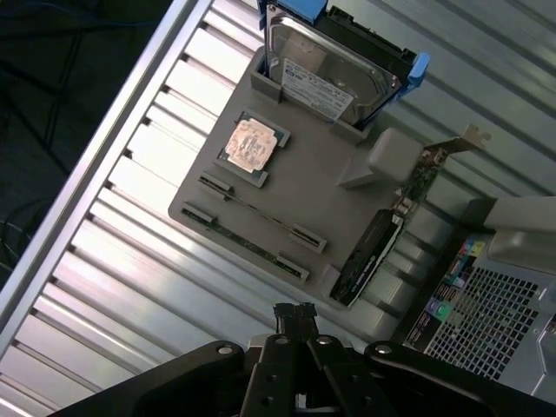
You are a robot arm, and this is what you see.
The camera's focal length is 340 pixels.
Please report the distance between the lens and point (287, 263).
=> About 34.1 centimeters.
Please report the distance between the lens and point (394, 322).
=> About 36.8 centimeters.
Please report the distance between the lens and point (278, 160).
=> About 35.8 centimeters.
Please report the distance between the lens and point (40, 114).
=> About 114.7 centimeters.
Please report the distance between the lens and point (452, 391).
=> About 8.2 centimeters.
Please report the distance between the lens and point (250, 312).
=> About 36.8 centimeters.
